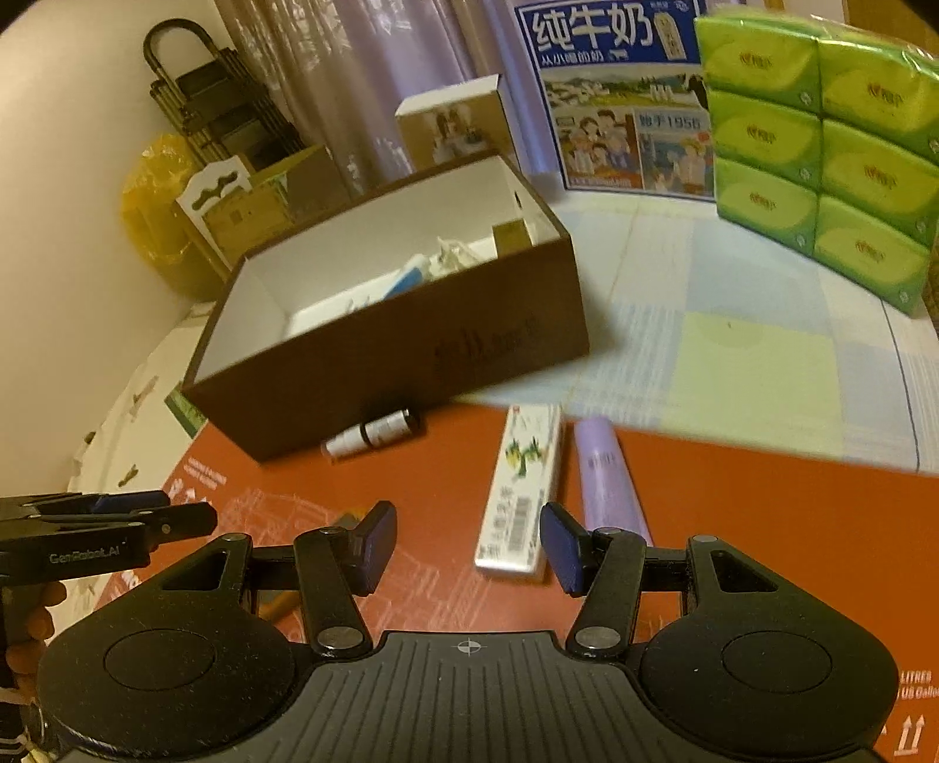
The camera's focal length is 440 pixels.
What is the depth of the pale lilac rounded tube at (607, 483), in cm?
28.2
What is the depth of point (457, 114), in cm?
43.8
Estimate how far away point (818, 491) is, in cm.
22.5
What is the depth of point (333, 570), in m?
0.08
